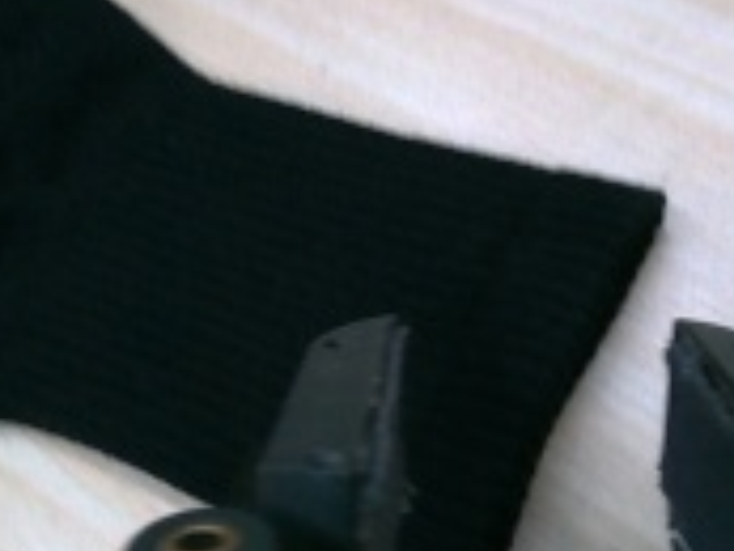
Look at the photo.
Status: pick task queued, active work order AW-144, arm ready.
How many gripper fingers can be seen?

Two

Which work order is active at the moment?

AW-144

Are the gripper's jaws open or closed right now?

Open

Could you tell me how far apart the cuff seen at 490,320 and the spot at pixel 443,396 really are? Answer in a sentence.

The real-world distance between the cuff seen at 490,320 and the spot at pixel 443,396 is approximately 1.5 centimeters.

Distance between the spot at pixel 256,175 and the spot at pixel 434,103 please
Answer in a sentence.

The estimated distance from the spot at pixel 434,103 to the spot at pixel 256,175 is 3.6 centimeters.

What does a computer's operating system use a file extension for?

To identify the file's type

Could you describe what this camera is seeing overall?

A piece of black ribbed fabric lies across a pale surface with a light wood-like grain. Two dark gripper fingers reach in from the lower part of the view, one of them over the fabric and the other off to its right.

